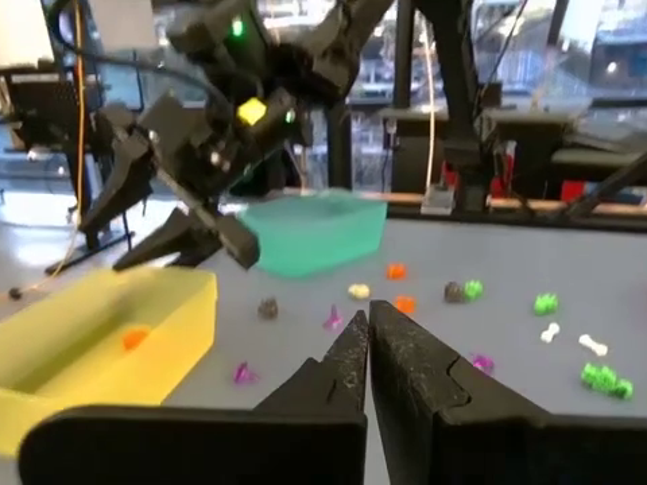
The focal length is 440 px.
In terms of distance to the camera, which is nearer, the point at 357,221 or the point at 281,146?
the point at 281,146

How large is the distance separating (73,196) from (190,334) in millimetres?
4082

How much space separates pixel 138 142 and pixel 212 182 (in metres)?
0.07

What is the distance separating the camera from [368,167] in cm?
352.0

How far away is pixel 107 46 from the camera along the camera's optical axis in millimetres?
3257

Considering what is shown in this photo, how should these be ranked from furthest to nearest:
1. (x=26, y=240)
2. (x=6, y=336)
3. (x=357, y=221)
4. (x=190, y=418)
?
(x=26, y=240) → (x=357, y=221) → (x=6, y=336) → (x=190, y=418)

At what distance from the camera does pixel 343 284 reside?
531 mm

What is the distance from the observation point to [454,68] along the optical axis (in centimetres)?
59.7

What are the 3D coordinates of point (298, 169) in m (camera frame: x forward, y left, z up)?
(2.586, 0.149, 0.433)

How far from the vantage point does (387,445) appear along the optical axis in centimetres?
8.3

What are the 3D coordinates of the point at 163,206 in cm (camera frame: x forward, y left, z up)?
(377.2, 139.2, 31.0)

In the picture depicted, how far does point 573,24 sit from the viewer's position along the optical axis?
3187 mm

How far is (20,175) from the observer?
388.0 centimetres

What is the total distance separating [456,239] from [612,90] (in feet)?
11.41

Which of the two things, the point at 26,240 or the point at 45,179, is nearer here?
the point at 26,240

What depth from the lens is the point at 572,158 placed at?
0.97 meters

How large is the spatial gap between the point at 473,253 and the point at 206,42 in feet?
1.44

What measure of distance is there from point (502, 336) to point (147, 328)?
0.35 metres

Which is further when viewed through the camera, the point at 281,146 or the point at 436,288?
the point at 436,288

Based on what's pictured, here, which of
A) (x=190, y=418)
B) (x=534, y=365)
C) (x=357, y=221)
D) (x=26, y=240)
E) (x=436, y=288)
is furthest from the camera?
(x=26, y=240)

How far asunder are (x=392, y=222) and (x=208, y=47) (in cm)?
46.7

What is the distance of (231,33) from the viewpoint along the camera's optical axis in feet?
1.10

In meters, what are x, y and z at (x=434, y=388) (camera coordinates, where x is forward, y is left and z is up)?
(0.064, -0.016, -0.021)
